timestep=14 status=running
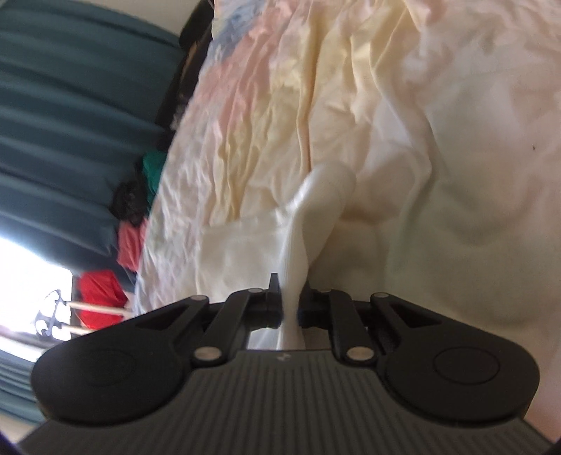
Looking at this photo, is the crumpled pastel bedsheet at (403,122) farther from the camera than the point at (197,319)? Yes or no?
Yes.

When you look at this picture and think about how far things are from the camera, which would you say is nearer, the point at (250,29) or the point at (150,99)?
point at (250,29)

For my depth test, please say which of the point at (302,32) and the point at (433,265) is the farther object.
point at (302,32)

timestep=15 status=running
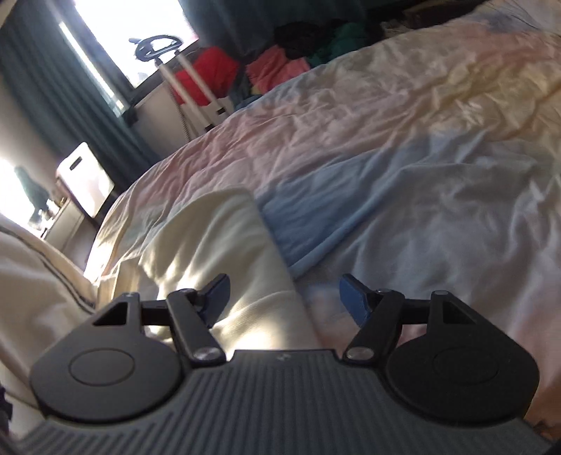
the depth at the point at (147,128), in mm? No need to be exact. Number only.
1592

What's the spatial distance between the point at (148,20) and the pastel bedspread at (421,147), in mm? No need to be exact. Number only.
1848

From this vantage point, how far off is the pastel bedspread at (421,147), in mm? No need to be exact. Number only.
278

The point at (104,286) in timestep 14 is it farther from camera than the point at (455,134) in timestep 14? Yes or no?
Yes.

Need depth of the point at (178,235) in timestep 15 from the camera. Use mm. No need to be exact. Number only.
312

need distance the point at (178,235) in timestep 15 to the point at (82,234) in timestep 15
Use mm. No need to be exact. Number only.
1734

